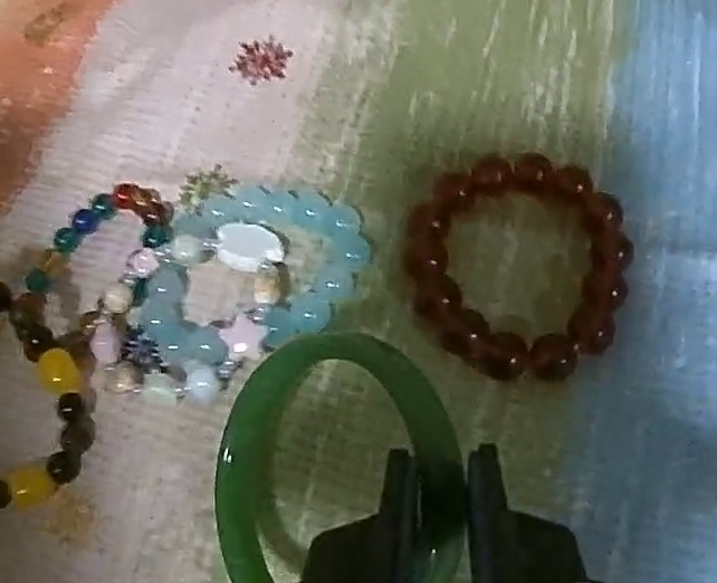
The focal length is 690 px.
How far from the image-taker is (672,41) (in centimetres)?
22.6

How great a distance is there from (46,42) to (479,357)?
25.9 cm

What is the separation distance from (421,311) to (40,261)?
144 millimetres

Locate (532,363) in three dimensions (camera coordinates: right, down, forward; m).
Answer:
(0.047, 0.020, 0.184)

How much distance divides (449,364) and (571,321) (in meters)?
0.037

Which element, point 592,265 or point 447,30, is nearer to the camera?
point 592,265

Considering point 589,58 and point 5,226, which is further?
point 5,226

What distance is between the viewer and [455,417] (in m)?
0.185

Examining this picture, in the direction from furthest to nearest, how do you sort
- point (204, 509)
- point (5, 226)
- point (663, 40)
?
1. point (5, 226)
2. point (663, 40)
3. point (204, 509)

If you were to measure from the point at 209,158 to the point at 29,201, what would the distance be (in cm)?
8.0

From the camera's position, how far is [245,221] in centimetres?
22.3

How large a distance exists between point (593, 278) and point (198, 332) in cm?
11.9

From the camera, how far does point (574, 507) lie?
0.167 m

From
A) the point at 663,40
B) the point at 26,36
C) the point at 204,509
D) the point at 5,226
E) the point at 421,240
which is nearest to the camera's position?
the point at 204,509

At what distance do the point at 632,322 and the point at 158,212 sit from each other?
0.161m

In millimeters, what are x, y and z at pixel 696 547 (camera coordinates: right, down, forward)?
(87, 67, 154)

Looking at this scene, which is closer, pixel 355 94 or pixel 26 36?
pixel 355 94

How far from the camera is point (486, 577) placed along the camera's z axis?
0.084 m

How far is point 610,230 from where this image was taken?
0.638 feet

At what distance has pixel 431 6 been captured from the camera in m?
0.254

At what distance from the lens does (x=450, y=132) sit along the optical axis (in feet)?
0.743

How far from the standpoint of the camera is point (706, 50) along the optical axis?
0.221m

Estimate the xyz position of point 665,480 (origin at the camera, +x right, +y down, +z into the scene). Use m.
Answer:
(0.080, 0.051, 0.164)
